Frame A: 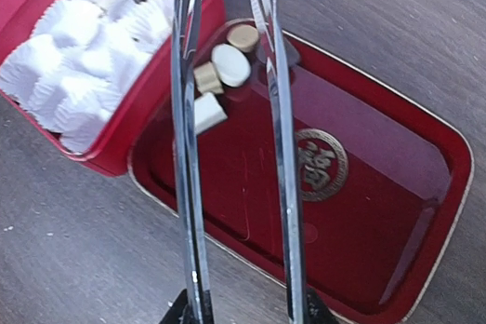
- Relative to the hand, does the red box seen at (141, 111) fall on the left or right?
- Left
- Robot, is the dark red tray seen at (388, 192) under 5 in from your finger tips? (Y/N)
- N
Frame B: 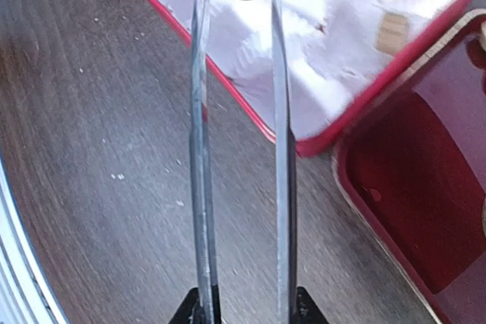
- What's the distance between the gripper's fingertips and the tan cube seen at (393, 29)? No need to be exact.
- 6 in
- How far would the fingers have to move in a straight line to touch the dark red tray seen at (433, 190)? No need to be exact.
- 5 in
